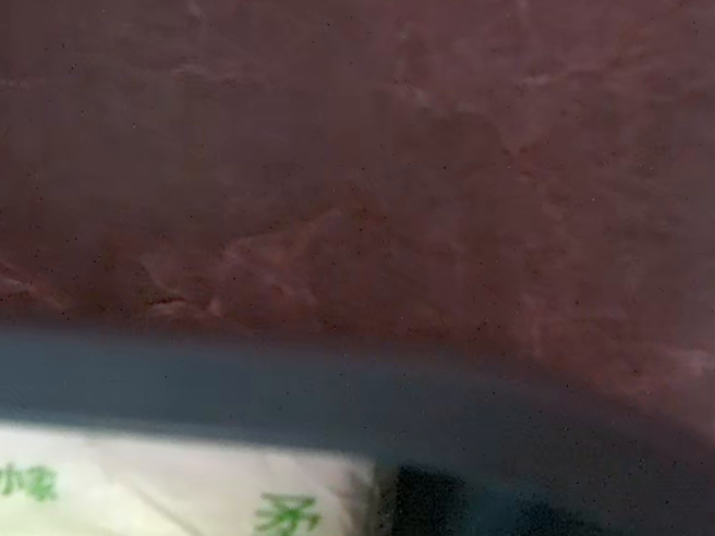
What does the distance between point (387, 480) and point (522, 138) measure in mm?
47

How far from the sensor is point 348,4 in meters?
0.10

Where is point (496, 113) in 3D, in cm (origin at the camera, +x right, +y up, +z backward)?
(2.0, 1.9, -10.2)

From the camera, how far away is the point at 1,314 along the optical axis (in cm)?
11.9

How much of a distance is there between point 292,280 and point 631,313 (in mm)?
49

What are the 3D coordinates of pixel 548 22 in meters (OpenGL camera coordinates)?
(0.026, 0.030, -0.100)

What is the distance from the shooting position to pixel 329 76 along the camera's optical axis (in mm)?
106

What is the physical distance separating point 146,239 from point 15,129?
0.02 m

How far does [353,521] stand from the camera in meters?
0.08

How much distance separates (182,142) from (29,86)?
0.02 m

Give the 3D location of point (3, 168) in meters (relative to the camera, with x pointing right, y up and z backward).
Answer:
(-0.051, 0.013, -0.118)

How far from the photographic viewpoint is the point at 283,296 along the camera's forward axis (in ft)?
0.36

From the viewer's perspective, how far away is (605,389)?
0.332ft

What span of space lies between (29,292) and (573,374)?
8.2 centimetres

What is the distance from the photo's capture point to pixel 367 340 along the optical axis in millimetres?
108

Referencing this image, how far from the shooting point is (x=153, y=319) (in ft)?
0.37

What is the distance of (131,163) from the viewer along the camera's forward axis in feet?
0.37
